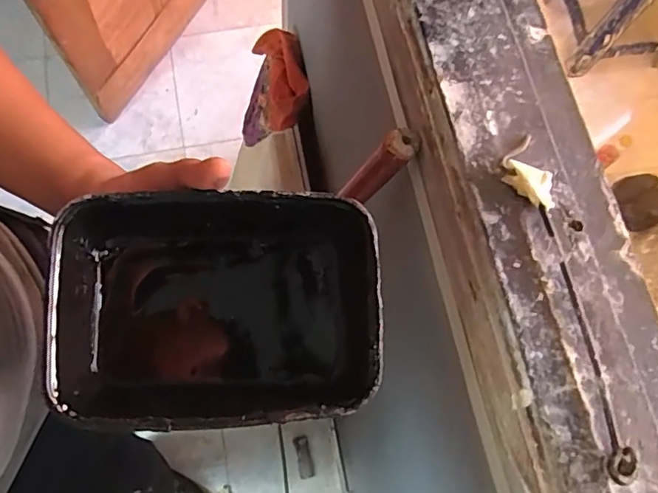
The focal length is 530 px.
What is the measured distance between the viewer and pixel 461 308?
36.0 cm

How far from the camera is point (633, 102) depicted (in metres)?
1.79

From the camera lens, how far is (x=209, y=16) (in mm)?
1662

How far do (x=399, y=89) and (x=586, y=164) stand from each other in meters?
0.14

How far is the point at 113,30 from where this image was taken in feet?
4.36

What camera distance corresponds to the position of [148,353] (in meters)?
0.30

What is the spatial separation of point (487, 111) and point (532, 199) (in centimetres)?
6.7

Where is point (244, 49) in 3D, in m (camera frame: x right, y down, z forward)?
(-0.266, -0.620, 1.639)

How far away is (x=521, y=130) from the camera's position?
1.151 feet

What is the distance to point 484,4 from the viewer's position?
0.37 metres

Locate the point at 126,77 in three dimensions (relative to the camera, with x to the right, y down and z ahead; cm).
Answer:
(-58.0, -48.4, 146.6)

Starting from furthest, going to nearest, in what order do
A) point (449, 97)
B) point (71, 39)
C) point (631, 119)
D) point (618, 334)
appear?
1. point (631, 119)
2. point (71, 39)
3. point (449, 97)
4. point (618, 334)

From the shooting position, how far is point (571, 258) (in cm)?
32.9

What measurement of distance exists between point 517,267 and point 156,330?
8.63 inches

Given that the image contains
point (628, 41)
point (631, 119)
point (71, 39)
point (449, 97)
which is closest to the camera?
point (449, 97)

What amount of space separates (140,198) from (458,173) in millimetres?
196

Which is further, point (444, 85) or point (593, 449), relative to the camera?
point (444, 85)

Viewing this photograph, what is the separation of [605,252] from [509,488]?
15.7cm

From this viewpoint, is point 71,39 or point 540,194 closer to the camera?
point 540,194

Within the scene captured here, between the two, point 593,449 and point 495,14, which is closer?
point 593,449

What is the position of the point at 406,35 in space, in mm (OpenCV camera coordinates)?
(54, -150, 380)

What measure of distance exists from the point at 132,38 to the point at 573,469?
147.4 centimetres

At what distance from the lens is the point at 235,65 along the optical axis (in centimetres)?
164.3
